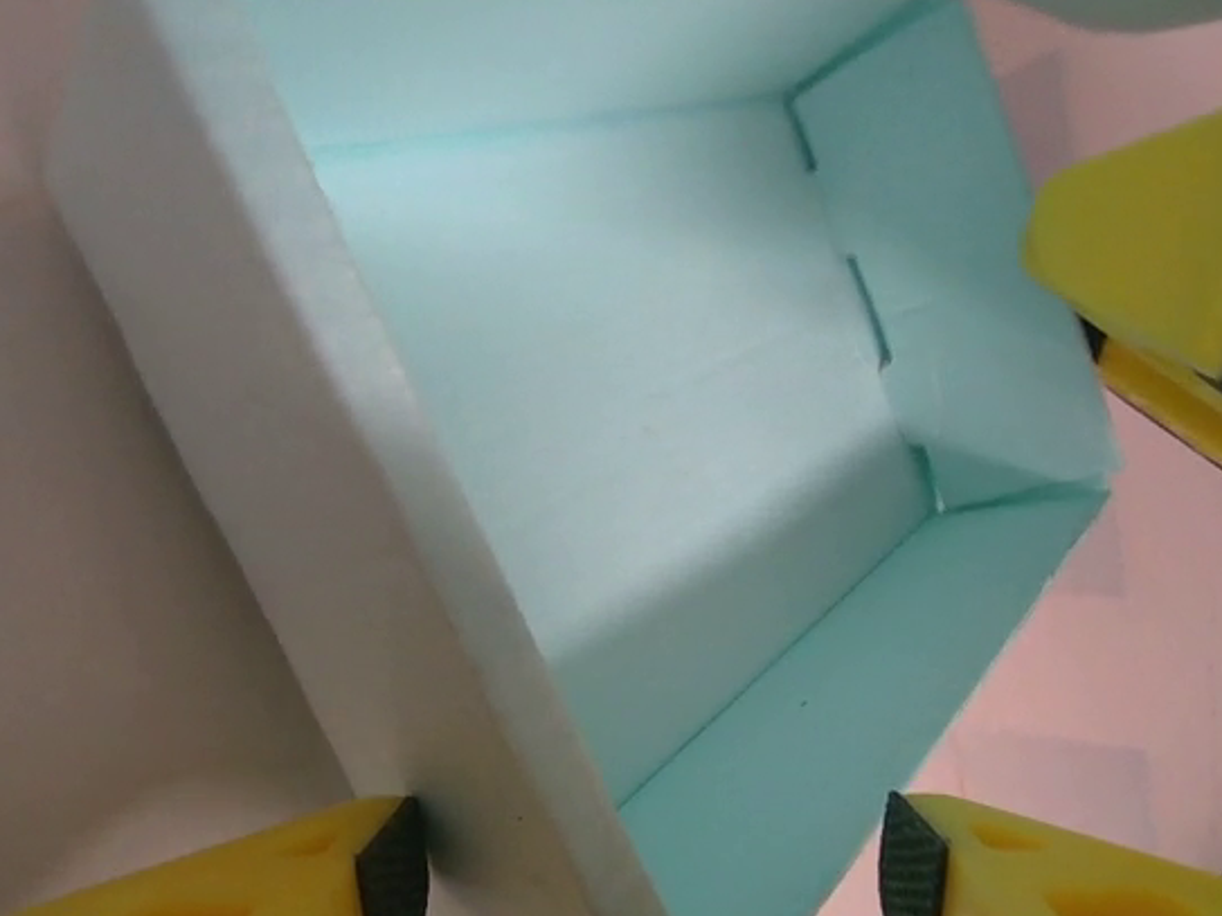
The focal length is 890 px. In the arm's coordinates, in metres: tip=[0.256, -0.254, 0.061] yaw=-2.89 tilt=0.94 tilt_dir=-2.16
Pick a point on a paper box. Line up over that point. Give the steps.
Paper box: pixel (631, 410)
Spot straight below the gripper: (427, 784)
Error right in the picture ≈ 0.034 m
Error up in the picture ≈ 0.058 m
Picture right, in the arm's axes = (cos(yaw), sin(yaw)) = (cos(-2.89), sin(-2.89)) = (-0.969, -0.249)
Picture up, in the arm's axes = (-sin(yaw), cos(yaw)) = (0.249, -0.969)
Move = error right × picture right + error up × picture up = 0.034 × (-0.969, -0.249) + 0.058 × (0.249, -0.969) = (-0.019, -0.065) m
Goal = tip + move = (0.256, -0.254) + (-0.019, -0.065) = (0.237, -0.319) m
Length of the move = √((-0.019)² + (-0.065)²) = 0.068 m
Lined up before moving (within 0.02 m)? 0.068 ≥ 0.02, so no
